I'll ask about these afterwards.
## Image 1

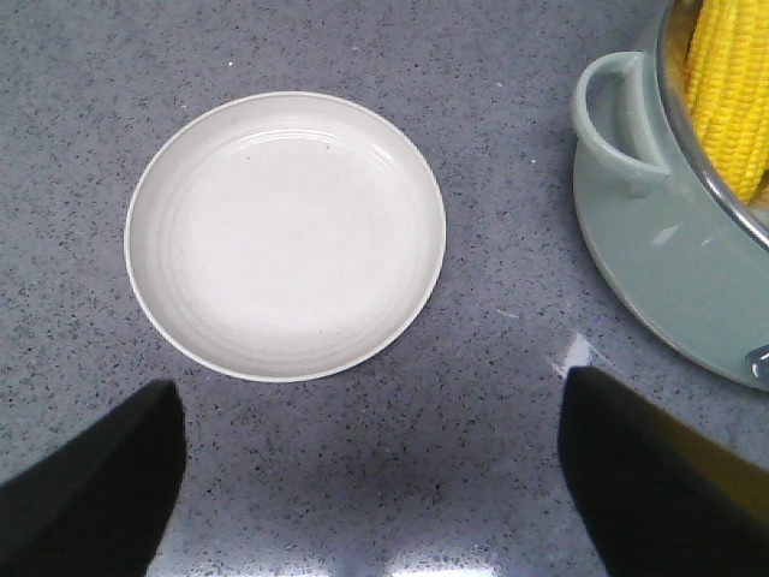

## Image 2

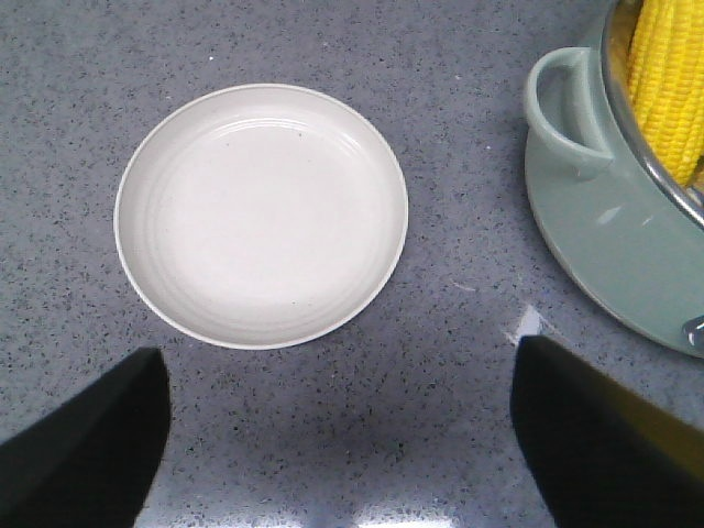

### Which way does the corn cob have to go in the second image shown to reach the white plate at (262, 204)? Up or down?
down

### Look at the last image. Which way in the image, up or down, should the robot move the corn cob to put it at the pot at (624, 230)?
down

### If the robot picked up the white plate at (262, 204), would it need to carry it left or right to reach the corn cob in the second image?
right

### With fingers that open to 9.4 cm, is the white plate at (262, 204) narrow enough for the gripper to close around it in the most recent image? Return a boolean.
false

